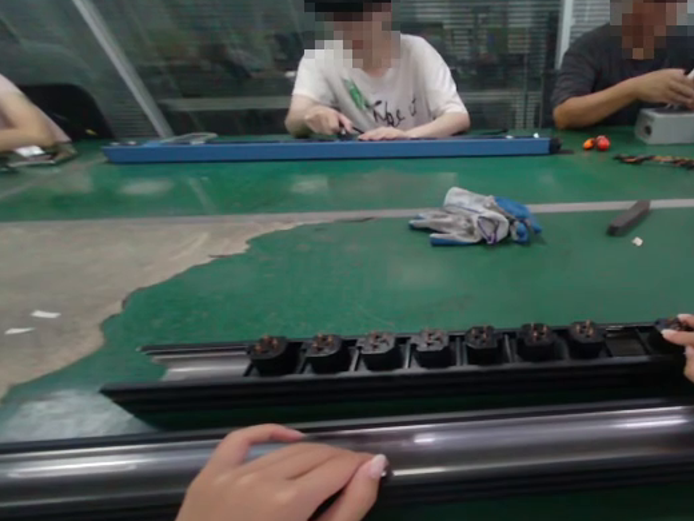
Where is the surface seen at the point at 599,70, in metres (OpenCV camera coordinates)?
(0.767, -0.779, 1.269)

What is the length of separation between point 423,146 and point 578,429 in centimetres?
104.7

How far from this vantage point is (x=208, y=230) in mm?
835

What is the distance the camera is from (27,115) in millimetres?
1667

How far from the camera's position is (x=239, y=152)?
49.24 inches

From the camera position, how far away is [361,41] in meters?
1.326

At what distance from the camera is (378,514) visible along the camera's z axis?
9.49 inches

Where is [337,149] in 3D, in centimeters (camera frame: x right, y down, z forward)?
(0.1, -35.4, 120.3)

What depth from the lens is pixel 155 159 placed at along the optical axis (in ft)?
4.342

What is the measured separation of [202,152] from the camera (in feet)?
4.201

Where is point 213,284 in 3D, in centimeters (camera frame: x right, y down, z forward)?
(-15.5, 4.8, 62.0)

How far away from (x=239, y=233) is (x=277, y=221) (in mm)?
71

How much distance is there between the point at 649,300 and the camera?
0.380 m

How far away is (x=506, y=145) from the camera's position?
1064 millimetres
